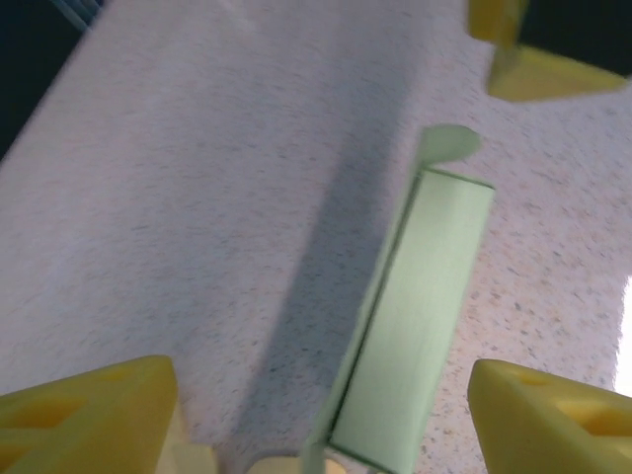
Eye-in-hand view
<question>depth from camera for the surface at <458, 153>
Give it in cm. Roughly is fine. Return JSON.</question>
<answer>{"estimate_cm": 20}</answer>
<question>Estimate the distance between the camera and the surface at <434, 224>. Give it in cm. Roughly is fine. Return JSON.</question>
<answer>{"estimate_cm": 20}</answer>
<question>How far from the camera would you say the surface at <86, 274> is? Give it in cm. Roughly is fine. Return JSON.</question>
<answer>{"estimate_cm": 38}</answer>
